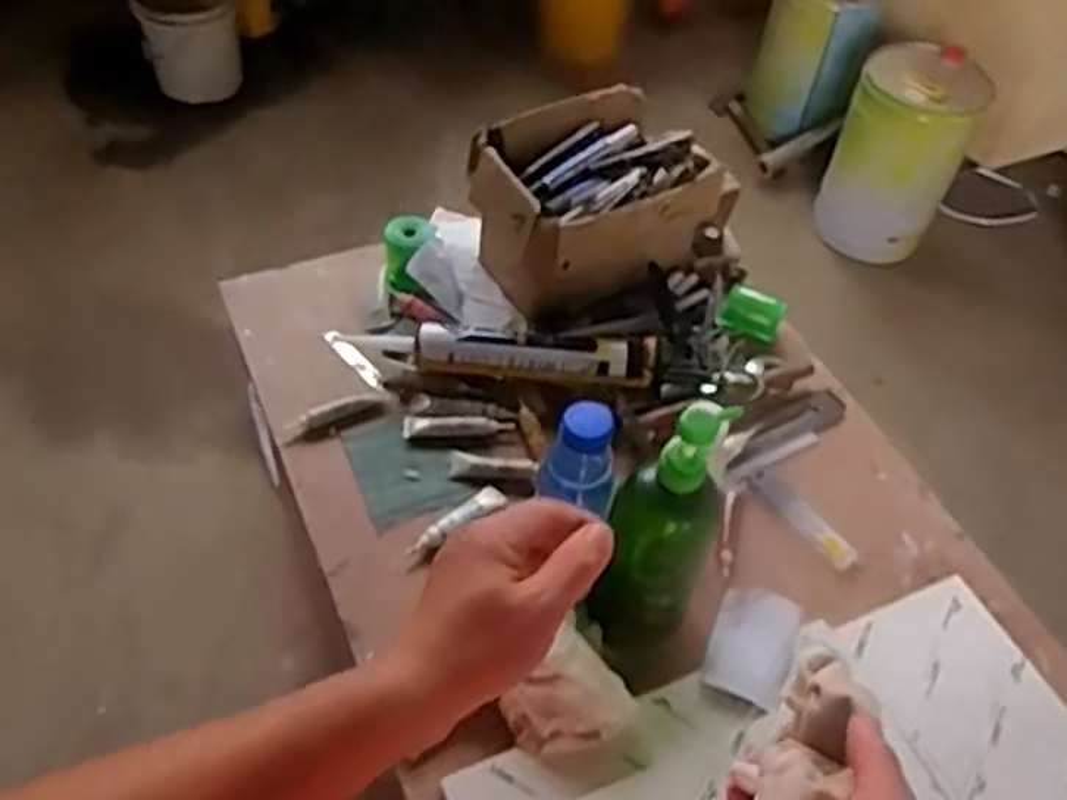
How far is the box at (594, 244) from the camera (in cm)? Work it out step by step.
Endpoints: (479, 261), (723, 165)
Physical size ≈ 30.4 cm
Size in pixels = √((723 - 479)² + (261 - 165)²) = 262 px
Focal length ≈ 980 px
Distance from the camera = focal length × physical size / size in pixels = 980 × 30.4 / 262 = 113.7 cm
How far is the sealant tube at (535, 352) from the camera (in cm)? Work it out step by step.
Endpoints: (414, 348), (656, 364)
Physical size ≈ 25.5 cm
Size in pixels = √((656 - 414)² + (364 - 348)²) = 243 px
Distance from the camera = focal length × physical size / size in pixels = 980 × 25.5 / 243 = 102.8 cm
